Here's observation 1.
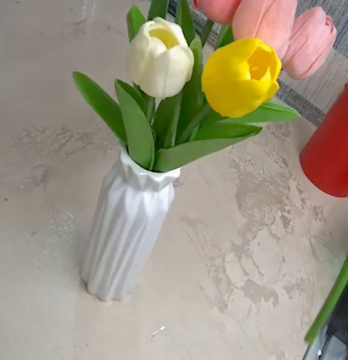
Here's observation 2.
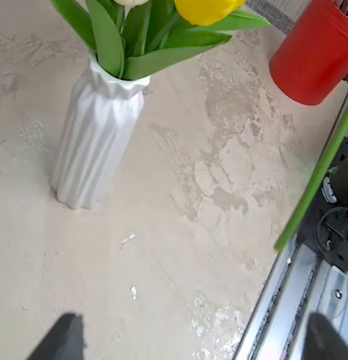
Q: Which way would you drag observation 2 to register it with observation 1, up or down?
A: down
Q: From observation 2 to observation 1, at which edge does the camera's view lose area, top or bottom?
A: bottom
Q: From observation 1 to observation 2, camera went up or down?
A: down
